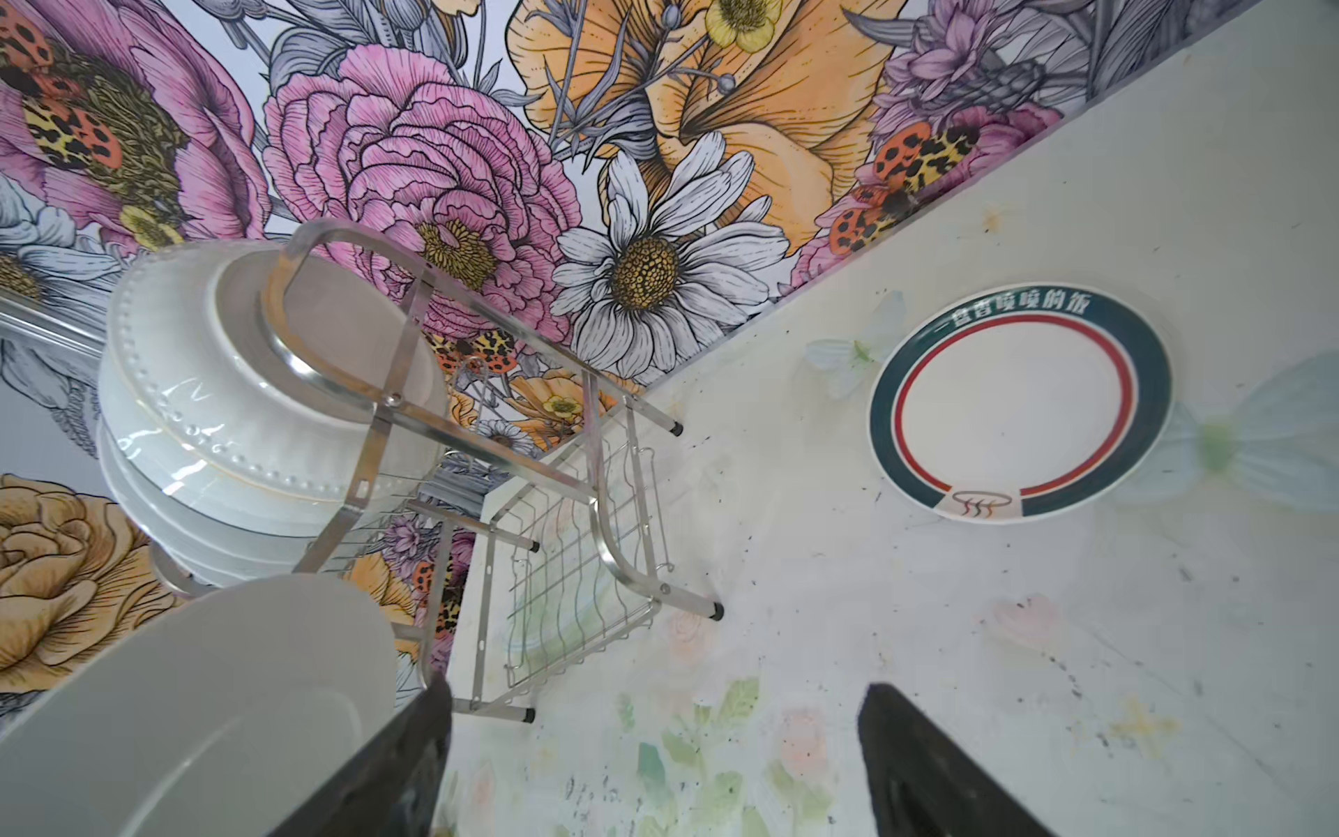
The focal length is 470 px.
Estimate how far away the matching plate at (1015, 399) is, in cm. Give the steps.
Physical size: about 17.5 cm
Edge pixels: (996, 290), (1044, 517)
Apparent size = sqrt((1044 - 996)^2 + (517 - 290)^2) = 232 px
Depth = focal length * physical size / apparent size = 470 * 17.5 / 232 = 35.5 cm
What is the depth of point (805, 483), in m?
0.45
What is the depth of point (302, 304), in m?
0.30
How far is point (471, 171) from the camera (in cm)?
47.8
